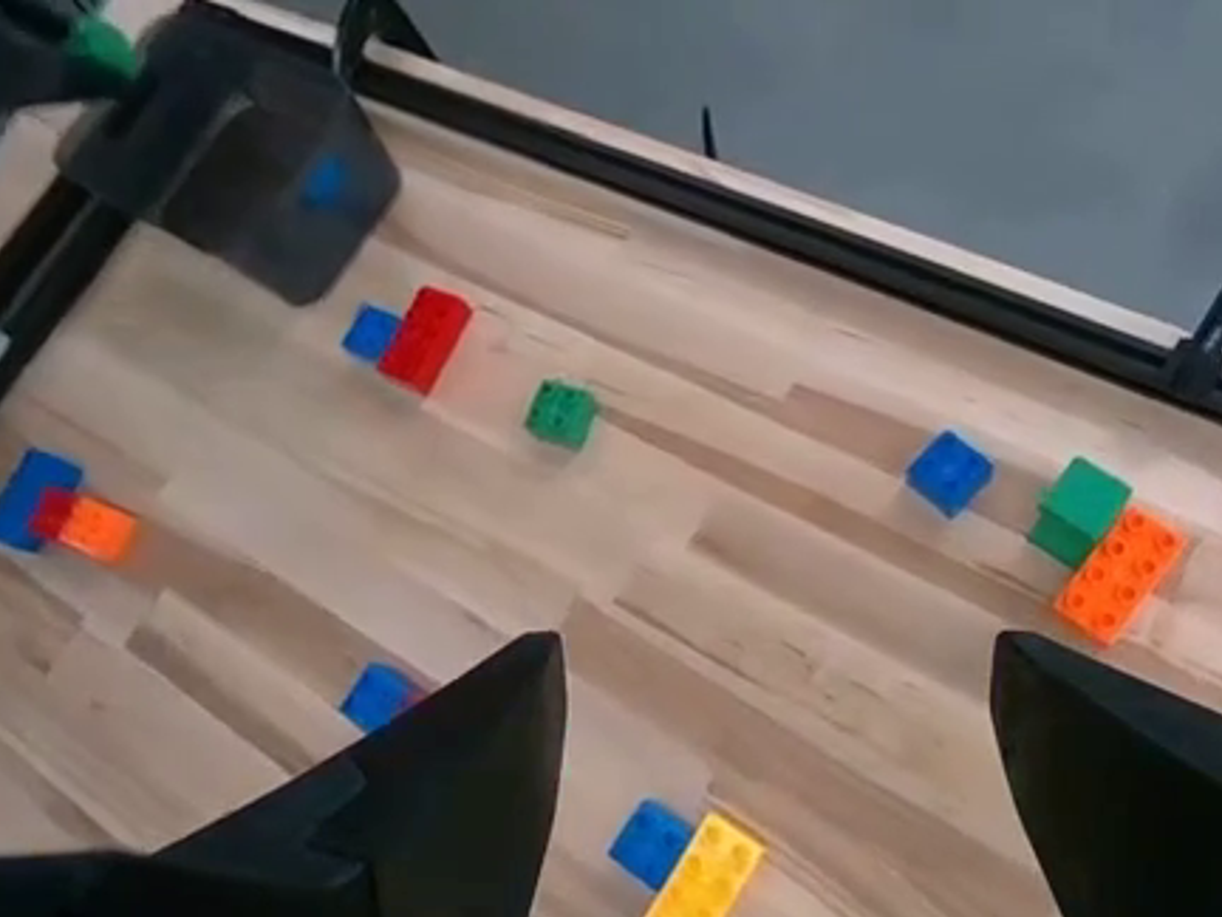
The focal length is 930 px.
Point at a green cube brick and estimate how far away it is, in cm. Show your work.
Pixel: (1084, 499)
Opposite edges: (1045, 493), (1108, 531)
Span in pixels = sqrt((1108 - 1045)^2 + (531 - 493)^2) = 74 px
True span ≈ 3.2 cm
Depth = focal length * true span / span in pixels = 930 * 3.2 / 74 = 40.2 cm
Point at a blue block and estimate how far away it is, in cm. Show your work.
Pixel: (649, 844)
Opposite edges: (631, 870), (674, 814)
Span in pixels = sqrt((674 - 631)^2 + (870 - 814)^2) = 71 px
True span ≈ 3.4 cm
Depth = focal length * true span / span in pixels = 930 * 3.4 / 71 = 44.5 cm
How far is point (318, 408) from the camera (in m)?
0.598
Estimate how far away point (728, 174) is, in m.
0.576
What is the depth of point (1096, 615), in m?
0.436
